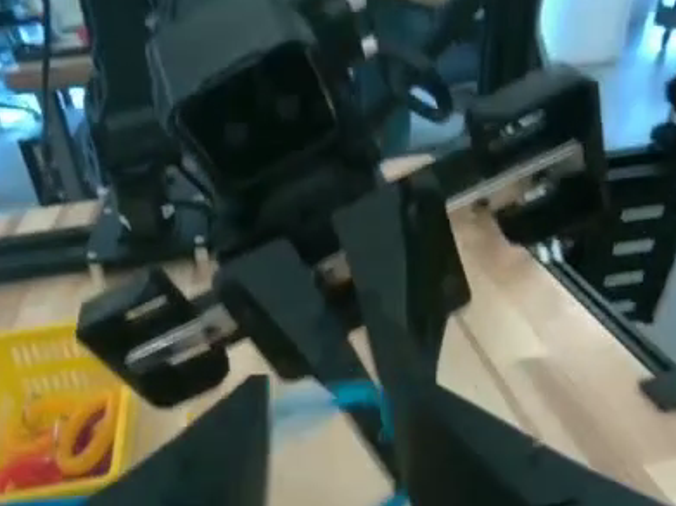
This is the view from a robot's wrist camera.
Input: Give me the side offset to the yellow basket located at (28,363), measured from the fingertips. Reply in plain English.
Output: Close to 19.6 centimeters to the left.
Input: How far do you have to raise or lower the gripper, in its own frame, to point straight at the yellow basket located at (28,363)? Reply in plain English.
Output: You'd move 12.3 centimeters down.
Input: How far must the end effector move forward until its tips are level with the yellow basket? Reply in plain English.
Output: Close to 26.3 centimeters.
